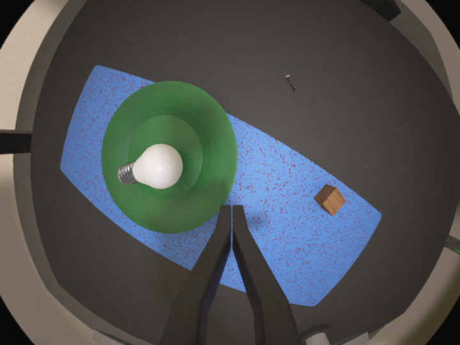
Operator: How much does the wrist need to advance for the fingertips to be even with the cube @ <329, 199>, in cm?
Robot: 5 cm.
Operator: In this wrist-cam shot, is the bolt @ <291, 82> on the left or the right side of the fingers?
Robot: Right.
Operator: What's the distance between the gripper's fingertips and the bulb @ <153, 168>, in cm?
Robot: 9 cm.
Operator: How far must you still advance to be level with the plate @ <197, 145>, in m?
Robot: 0.10 m.
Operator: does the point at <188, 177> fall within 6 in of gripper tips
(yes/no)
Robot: Yes.
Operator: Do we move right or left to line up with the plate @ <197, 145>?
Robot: Left.
